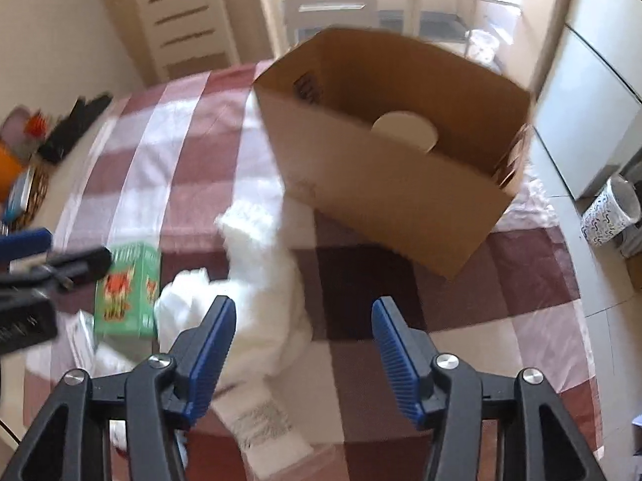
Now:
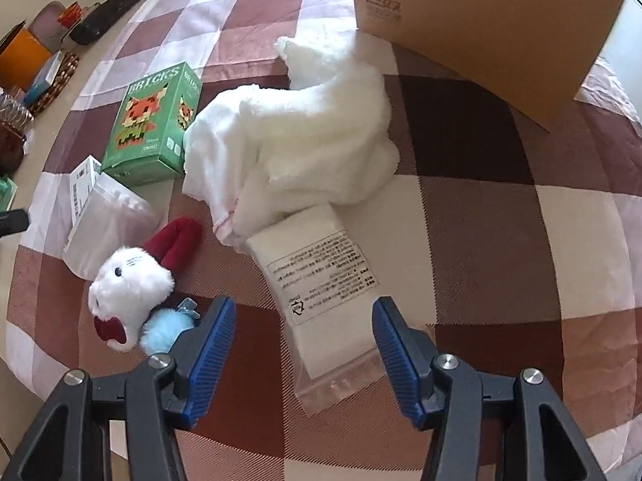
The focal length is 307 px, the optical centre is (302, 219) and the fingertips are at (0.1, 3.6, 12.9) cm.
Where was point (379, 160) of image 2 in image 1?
[296, 340]
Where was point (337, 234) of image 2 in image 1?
[267, 399]
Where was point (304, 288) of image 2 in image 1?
[250, 433]
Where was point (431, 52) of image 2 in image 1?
[345, 219]
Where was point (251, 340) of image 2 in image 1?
[219, 466]
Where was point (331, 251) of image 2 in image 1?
[264, 411]
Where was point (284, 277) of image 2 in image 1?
[235, 427]
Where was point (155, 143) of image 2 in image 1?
[134, 321]
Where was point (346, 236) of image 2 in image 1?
[273, 399]
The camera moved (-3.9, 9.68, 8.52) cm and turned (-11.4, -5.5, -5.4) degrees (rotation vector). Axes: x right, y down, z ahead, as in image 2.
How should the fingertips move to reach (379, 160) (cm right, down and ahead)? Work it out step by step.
In image 1: (296, 340)
Lens distortion: too large to triangulate
Depth ≈ 19.7 cm
Right of the camera ≈ 5.1 cm
Down from the camera ≈ -3.9 cm
From the fingertips = (right, down, depth) − fingertips = (5.1, -3.9, 19.7) − (0.1, 3.6, 12.9) = (5.0, -7.5, 6.8) cm
Between the fingers? no
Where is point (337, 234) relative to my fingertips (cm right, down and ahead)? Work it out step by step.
In image 1: (267, 399)
Lens distortion: too large to triangulate
Depth ≈ 18.4 cm
Right of the camera = (x − centre x) × depth / focal length = (337 − 302) × 18.4 / 307 = 2.1 cm
Down from the camera = (y − centre y) × depth / focal length = (234 − 219) × 18.4 / 307 = 0.9 cm
From the fingertips = (right, down, depth) − fingertips = (2.1, 0.9, 18.4) − (0.1, 3.6, 12.9) = (2.0, -2.7, 5.5) cm
Between the fingers? no
